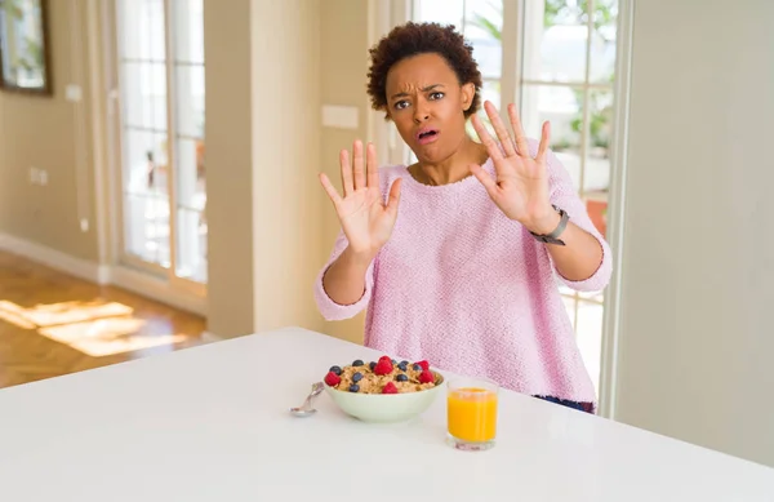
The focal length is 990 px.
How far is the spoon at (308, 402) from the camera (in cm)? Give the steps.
Edges: (323, 382), (294, 416)
Actual span across the view ≈ 7.1 cm
Apparent span = √((323 - 294)² + (416 - 382)²) = 45 px
Distance from the camera = focal length · actual span / apparent span = 990 · 7.1 / 45 = 156.2 cm
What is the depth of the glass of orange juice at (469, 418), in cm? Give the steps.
Edges: (472, 378), (472, 450)
Actual span across the view ≈ 10.3 cm
Apparent span = 450 - 378 = 72 px
Distance from the camera = focal length · actual span / apparent span = 990 · 10.3 / 72 = 141.6 cm
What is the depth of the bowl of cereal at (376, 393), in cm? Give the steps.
Edges: (322, 382), (444, 382)
Actual span across the view ≈ 18.8 cm
Apparent span = 444 - 322 = 122 px
Distance from the camera = focal length · actual span / apparent span = 990 · 18.8 / 122 = 152.6 cm
